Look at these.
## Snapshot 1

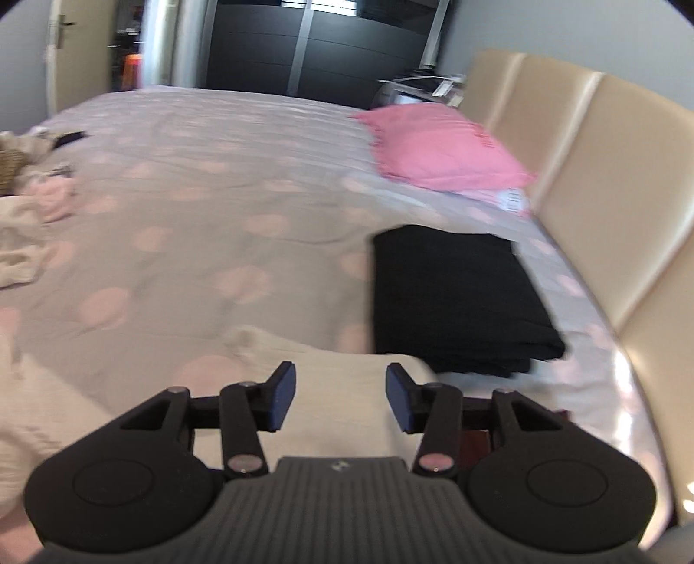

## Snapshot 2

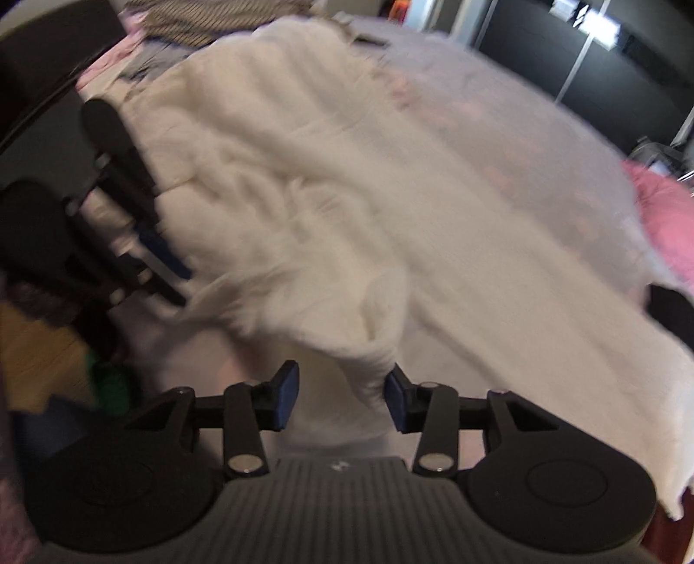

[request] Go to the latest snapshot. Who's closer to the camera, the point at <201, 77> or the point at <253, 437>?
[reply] In the comparison between the point at <201, 77> and the point at <253, 437>, the closer to the camera is the point at <253, 437>.
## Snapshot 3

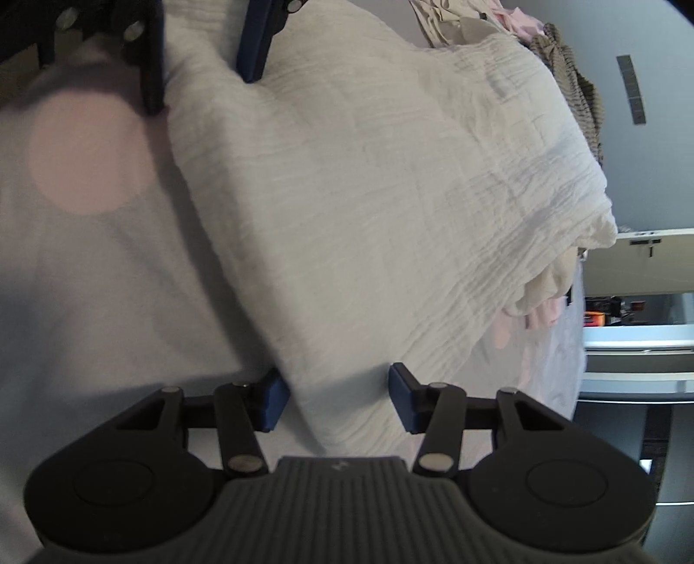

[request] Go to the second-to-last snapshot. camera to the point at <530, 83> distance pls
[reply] Along the camera's viewing axis, the point at <530, 83> is 68.5 inches out.
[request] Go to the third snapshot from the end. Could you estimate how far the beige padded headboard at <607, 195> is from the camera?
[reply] The beige padded headboard at <607, 195> appears at a camera distance of 23.1 inches.
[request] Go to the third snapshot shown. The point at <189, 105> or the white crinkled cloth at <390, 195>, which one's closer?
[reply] Of the white crinkled cloth at <390, 195> and the point at <189, 105>, nearest the camera position is the point at <189, 105>.
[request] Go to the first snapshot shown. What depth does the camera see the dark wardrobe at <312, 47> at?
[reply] From the look of it, the dark wardrobe at <312, 47> is 73.4 inches from the camera.
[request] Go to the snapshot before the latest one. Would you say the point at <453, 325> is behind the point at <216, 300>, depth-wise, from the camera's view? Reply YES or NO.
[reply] YES.
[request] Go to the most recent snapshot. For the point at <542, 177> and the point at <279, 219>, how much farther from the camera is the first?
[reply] The front-to-back separation from the point at <279, 219> back to the point at <542, 177> is 4.9 inches.
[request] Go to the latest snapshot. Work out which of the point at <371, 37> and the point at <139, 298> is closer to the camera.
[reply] Of the two, the point at <371, 37> and the point at <139, 298>, the one nearest the camera is the point at <139, 298>.
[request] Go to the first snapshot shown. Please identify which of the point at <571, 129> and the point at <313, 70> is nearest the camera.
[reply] Between the point at <571, 129> and the point at <313, 70>, the one more in the foreground is the point at <571, 129>.
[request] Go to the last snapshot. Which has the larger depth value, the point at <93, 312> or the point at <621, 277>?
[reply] Between the point at <93, 312> and the point at <621, 277>, the greater distance from the camera belongs to the point at <621, 277>.
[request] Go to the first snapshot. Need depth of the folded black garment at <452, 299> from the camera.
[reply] The distance between the lens and the folded black garment at <452, 299> is 13.1 inches.
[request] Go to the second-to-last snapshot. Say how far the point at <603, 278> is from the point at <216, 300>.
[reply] Measured in 3D, the distance from the point at <603, 278> to the point at <216, 300> is 20.7 inches.
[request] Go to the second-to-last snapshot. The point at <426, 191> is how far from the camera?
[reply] The range from the camera to the point at <426, 191> is 14.9 inches.
